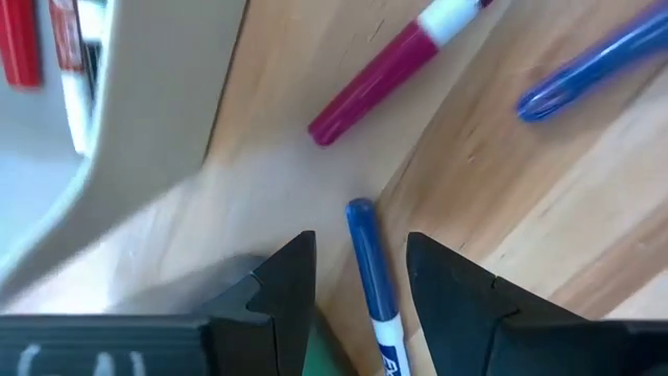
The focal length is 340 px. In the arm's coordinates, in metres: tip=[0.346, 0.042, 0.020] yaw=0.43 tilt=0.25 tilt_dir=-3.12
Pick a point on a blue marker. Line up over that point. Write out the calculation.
Blue marker: at (367, 274)
Going straight down, the gripper lands at: (371, 239)
Error right in the picture ≈ -0.001 m
Error up in the picture ≈ -0.014 m
Picture right, in the arm's axes = (cos(yaw), sin(yaw)) = (cos(0.43), sin(0.43)) = (0.909, 0.417)
Picture up, in the arm's axes = (-sin(yaw), cos(yaw)) = (-0.417, 0.909)
Move = error right * picture right + error up * picture up = -0.001 * (0.909, 0.417) + (-0.014) * (-0.417, 0.909) = (0.005, -0.013) m
Target = tip + move = (0.346, 0.042) + (0.005, -0.013) = (0.351, 0.029) m
Length of the move = sqrt(0.005^2 + (-0.013)^2) = 0.014 m
Lined up to begin with (within 0.02 m)? 0.014 < 0.02, so yes
